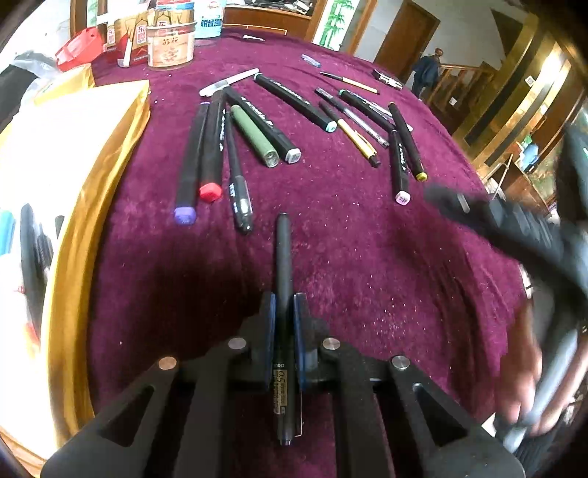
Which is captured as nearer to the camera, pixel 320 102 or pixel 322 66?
pixel 320 102

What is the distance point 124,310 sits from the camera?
10.1 centimetres

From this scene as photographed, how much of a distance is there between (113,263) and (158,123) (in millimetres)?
149

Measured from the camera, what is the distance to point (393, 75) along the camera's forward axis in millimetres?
564

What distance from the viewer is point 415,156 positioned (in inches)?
9.43

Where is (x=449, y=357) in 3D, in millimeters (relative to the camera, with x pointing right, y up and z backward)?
(140, -97, -133)

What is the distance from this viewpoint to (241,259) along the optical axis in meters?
0.135

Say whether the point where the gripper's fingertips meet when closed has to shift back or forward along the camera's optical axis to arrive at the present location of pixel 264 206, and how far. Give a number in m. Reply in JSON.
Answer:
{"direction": "forward", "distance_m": 0.028}

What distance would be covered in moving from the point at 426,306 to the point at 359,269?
0.071 m

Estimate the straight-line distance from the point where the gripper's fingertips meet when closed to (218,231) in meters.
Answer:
0.058

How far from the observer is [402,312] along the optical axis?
0.144m

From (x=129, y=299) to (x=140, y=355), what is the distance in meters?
0.033

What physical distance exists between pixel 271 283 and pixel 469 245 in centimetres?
24.8

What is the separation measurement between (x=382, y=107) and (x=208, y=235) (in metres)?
0.368

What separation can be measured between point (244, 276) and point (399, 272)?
4.65 inches

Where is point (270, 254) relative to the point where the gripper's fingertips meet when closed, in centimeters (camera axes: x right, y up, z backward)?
(-0.7, 2.7, -1.0)

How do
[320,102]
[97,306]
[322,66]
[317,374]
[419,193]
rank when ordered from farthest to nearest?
[322,66]
[320,102]
[419,193]
[97,306]
[317,374]

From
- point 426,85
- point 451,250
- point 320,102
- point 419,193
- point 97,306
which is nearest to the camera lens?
point 97,306

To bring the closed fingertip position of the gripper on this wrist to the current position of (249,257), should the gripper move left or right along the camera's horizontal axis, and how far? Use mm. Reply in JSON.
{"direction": "left", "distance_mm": 20}

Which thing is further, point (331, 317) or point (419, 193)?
point (419, 193)

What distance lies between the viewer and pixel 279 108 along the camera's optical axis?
9.27 inches

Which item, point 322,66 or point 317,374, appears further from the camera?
point 322,66

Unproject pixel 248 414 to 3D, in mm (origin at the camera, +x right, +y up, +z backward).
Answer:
(-18, -90, -92)

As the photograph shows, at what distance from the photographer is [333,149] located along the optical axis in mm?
217

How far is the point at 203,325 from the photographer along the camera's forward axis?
11.1 centimetres

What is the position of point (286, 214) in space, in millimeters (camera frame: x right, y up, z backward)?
(2, 19, -155)

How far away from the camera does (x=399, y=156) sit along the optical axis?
0.226 meters
